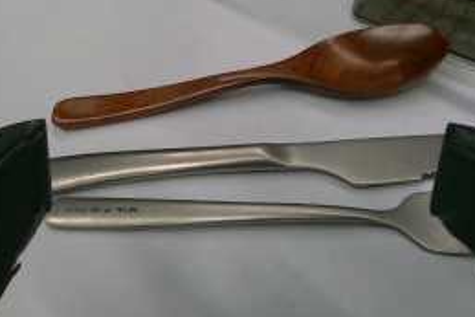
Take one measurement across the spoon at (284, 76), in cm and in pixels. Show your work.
Actual size ≈ 17.9 cm
Edge pixels: (54, 114), (449, 49)
Apparent size = √((449 - 54)² + (114 - 49)²) = 400 px
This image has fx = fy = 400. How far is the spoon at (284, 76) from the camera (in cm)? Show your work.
Depth = focal length · actual size / apparent size = 400 · 17.9 / 400 = 17.9 cm
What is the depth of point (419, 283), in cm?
12.5
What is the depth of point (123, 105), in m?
0.19
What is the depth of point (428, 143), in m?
0.16
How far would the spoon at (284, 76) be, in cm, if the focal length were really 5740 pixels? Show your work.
Depth = focal length · actual size / apparent size = 5740 · 17.9 / 400 = 256.9 cm
